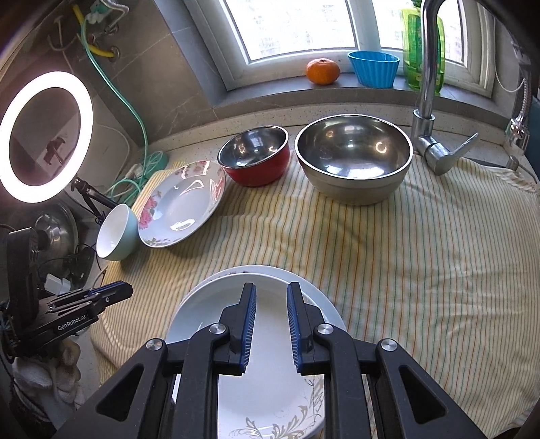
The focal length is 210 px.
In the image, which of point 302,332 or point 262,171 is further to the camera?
point 262,171

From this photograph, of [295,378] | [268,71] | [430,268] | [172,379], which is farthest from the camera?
[268,71]

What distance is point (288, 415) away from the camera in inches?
5.05

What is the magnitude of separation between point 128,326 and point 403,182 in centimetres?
47.2

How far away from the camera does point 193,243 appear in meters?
0.29

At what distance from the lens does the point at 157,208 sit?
346 millimetres

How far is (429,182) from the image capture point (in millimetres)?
235

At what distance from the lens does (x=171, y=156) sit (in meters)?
0.56

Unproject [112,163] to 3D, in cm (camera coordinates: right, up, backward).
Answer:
(-50.3, 19.0, -51.9)

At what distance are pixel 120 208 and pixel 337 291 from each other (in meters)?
0.39

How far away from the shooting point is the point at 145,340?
0.748ft

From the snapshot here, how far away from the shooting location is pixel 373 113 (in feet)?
1.21

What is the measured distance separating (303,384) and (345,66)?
60.8cm

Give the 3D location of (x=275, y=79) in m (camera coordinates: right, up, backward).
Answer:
(0.014, 0.372, -0.466)

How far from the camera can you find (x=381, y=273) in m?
0.20

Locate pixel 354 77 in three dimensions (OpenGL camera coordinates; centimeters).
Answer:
(19.4, 33.7, -37.8)

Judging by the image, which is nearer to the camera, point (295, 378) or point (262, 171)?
point (295, 378)

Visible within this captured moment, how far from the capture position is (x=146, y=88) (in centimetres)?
40.8

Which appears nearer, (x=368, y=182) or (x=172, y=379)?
(x=172, y=379)

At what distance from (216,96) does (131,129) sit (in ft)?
1.07

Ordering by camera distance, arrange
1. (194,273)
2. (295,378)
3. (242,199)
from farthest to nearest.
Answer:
(242,199), (194,273), (295,378)

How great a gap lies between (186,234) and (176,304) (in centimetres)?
9.8

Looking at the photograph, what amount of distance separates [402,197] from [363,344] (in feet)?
0.76
